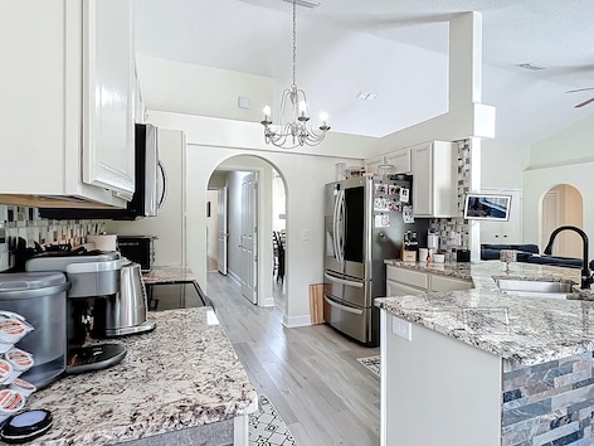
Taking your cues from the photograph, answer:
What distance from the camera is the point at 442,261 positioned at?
353 centimetres

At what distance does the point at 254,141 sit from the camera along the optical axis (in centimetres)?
429

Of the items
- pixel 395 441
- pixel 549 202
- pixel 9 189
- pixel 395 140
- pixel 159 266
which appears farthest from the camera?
pixel 549 202

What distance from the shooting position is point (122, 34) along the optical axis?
1127 millimetres

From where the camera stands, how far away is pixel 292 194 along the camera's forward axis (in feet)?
15.0

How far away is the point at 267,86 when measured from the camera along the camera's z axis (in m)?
4.90

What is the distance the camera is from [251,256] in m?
5.84

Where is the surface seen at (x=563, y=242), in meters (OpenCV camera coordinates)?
(5.99, 0.44, 7.95)

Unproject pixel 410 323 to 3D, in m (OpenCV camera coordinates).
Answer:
(0.52, 0.45, 1.62)

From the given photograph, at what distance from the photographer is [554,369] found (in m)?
1.27

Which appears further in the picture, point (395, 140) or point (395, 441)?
point (395, 140)

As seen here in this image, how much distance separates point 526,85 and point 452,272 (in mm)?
4338

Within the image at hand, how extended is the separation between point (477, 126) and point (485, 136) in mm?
144

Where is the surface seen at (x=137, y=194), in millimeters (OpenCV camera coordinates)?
(-693, -124, 1625)

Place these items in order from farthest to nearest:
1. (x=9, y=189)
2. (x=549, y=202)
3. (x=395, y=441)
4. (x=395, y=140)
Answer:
1. (x=549, y=202)
2. (x=395, y=140)
3. (x=395, y=441)
4. (x=9, y=189)

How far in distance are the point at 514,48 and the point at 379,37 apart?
1563 mm

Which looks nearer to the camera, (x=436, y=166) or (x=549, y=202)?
(x=436, y=166)

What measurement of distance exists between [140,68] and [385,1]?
113 inches

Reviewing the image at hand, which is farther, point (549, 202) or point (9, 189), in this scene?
point (549, 202)

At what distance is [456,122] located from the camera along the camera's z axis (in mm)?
3441

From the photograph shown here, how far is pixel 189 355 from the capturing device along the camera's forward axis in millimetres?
1157

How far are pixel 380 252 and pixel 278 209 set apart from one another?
16.5ft

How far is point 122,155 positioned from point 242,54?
368 centimetres
